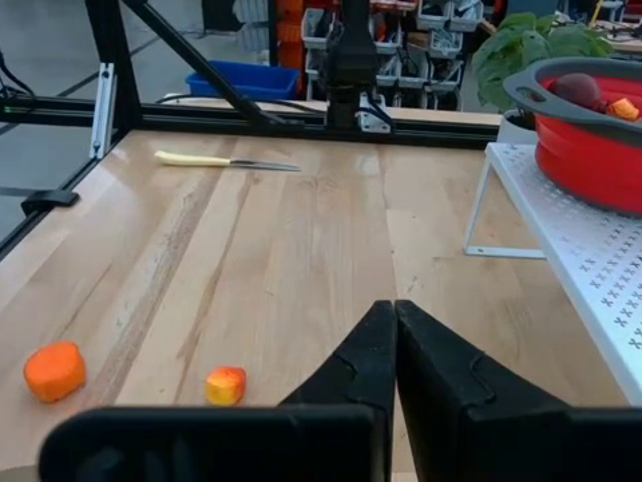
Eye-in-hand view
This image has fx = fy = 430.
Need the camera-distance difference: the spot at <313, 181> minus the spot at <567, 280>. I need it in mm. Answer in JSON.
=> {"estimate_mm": 359}
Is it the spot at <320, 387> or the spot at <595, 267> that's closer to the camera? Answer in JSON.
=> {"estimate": "spot at <320, 387>"}
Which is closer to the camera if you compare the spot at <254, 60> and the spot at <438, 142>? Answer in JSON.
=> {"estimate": "spot at <438, 142>"}
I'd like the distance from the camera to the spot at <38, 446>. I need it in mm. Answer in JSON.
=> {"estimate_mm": 313}
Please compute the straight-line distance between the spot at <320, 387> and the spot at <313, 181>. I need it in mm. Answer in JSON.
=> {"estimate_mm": 577}
